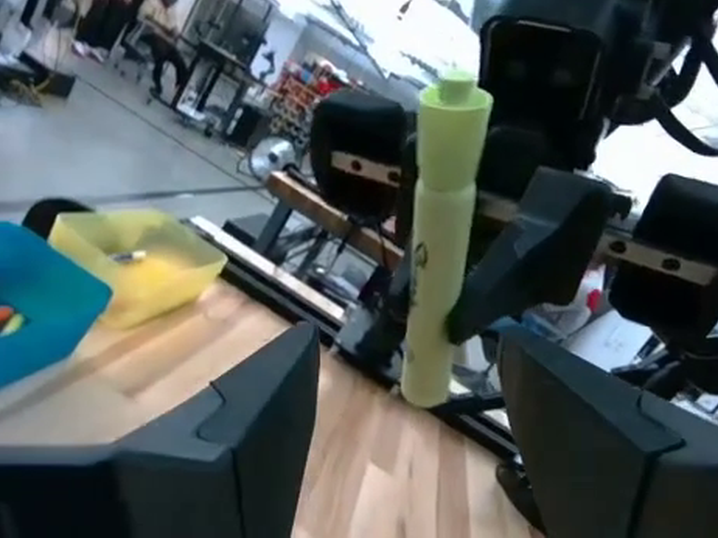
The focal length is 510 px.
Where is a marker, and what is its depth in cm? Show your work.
Position in the image: (435, 244)
Edge pixels: (410, 235), (469, 243)
Span in the image = √((469 − 410)² + (243 − 235)²) = 60 px
Real span ≈ 1.8 cm
Distance from the camera = focal length × real span / span in the image = 510 × 1.8 / 60 = 15.3 cm
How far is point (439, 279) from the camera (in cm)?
15.6
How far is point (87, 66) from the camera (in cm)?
484.6
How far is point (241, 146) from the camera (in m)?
5.089
